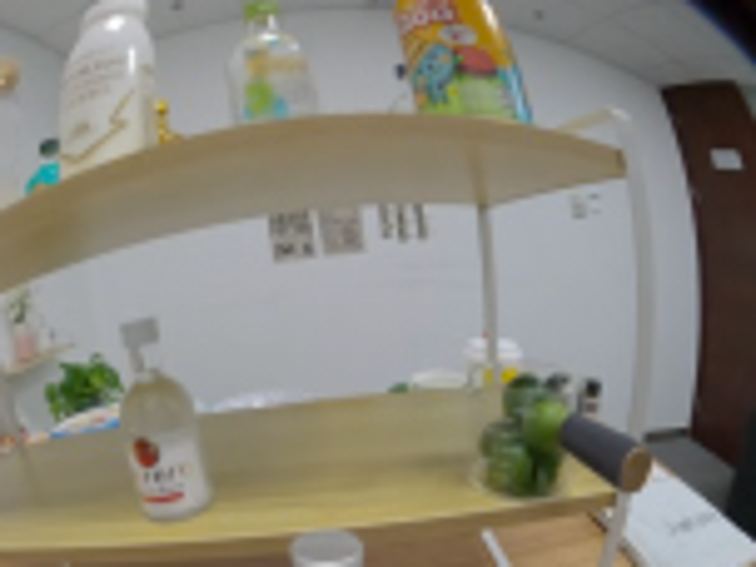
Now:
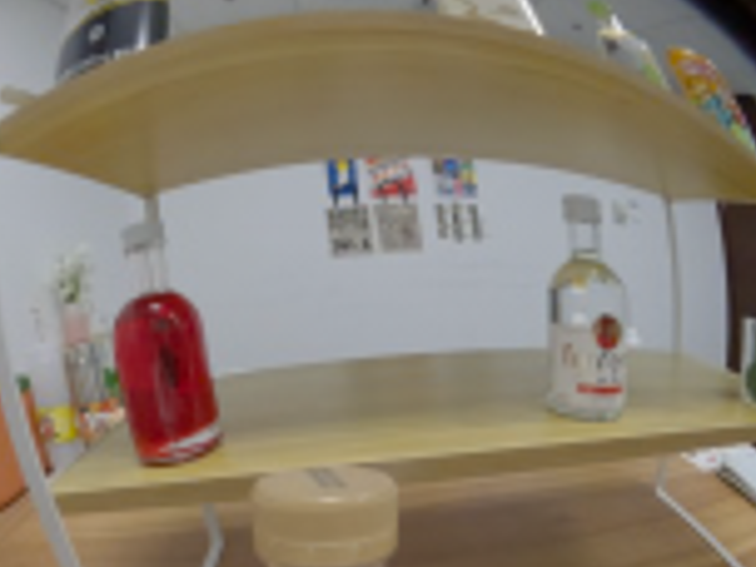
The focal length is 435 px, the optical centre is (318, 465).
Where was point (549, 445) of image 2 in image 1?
[97, 545]
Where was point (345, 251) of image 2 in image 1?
[287, 255]
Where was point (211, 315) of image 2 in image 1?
[160, 323]
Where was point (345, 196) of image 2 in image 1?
hidden
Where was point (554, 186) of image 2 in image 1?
hidden
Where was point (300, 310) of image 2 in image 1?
[244, 316]
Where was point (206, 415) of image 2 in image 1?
out of view
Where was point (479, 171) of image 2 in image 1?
hidden
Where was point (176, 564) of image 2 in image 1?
out of view
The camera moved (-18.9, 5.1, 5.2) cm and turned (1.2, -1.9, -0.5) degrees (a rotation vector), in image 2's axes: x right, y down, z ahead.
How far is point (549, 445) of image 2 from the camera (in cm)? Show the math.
In image 1: (97, 545)
Lens distortion: too large to triangulate
Depth by eye ~ 14.5 cm
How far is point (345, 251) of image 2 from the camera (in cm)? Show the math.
In image 1: (287, 255)
Lens distortion: too large to triangulate
Depth by eye ~ 176.1 cm
